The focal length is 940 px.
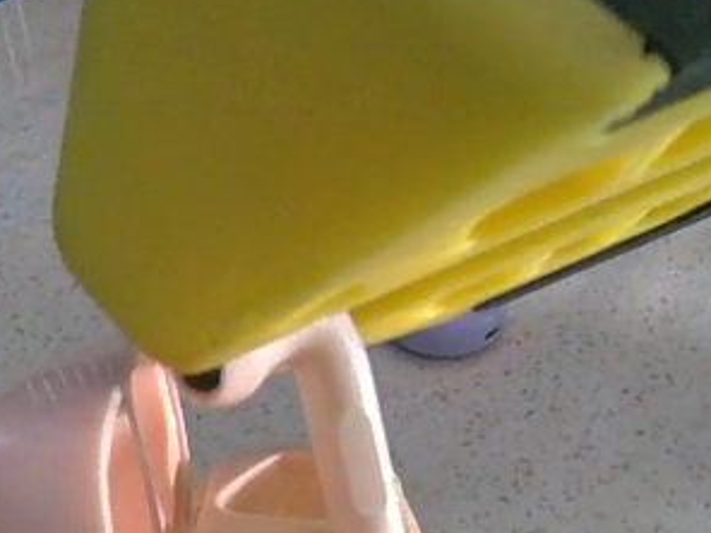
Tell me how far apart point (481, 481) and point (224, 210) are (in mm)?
263

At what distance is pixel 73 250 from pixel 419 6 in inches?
1.24

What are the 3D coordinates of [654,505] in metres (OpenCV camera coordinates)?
(0.095, 0.076, 0.295)

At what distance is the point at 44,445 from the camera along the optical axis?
6.2 centimetres

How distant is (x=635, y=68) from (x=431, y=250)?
17 mm

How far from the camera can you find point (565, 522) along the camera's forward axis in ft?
0.949

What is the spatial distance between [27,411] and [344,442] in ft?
0.081

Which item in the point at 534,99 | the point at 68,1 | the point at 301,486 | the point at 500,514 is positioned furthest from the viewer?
the point at 68,1

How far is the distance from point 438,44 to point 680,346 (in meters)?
0.338

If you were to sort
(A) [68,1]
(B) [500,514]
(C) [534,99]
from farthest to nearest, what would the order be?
1. (A) [68,1]
2. (B) [500,514]
3. (C) [534,99]

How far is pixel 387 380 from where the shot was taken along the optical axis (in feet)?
1.129

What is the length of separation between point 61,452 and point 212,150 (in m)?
0.023

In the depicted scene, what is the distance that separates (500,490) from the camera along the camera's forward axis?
0.300 metres

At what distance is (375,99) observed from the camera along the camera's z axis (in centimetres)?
4.8

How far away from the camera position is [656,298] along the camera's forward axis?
0.385m

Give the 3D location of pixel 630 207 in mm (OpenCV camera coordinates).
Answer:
(24, -5, 82)

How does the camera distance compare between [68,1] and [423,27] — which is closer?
[423,27]

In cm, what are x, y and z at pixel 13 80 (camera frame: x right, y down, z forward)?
(-20.9, -11.3, 57.1)

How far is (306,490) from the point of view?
3.22 inches

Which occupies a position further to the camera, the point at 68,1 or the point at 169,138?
the point at 68,1

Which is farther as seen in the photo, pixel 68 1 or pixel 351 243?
pixel 68 1

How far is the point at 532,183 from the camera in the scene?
2.01 inches

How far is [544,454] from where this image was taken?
313mm
